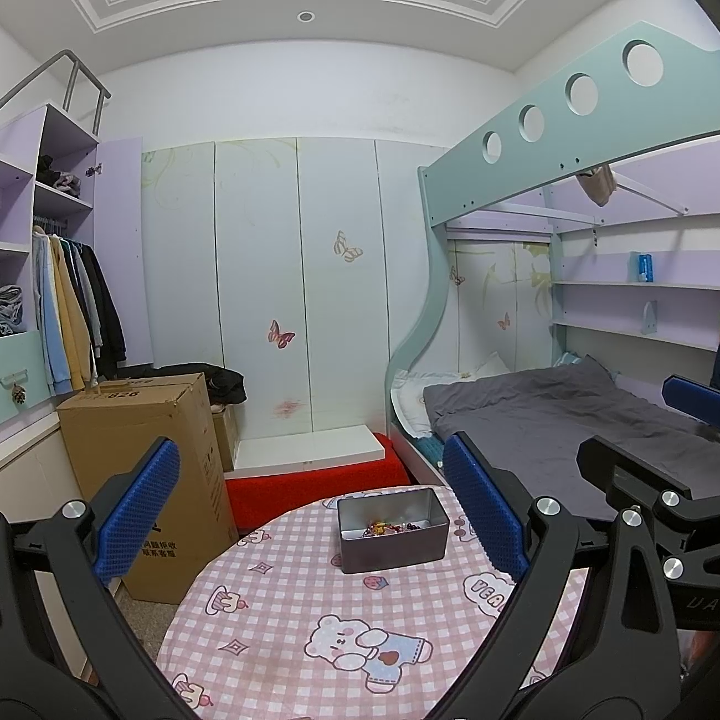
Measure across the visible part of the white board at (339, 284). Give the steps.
Actual size ≈ 38.0 cm
Edge pixels: (304, 287), (385, 282)
Size in pixels = √((385 - 304)² + (287 - 282)²) = 81 px
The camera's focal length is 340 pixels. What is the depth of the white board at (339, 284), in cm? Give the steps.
Depth = focal length × actual size / size in pixels = 340 × 38.0 / 81 = 159.5 cm
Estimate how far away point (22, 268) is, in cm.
84.0
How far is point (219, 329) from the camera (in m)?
1.520
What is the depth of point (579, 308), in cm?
149.8
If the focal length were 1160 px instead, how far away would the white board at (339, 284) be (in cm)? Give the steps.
Depth = focal length × actual size / size in pixels = 1160 × 38.0 / 81 = 544.2 cm
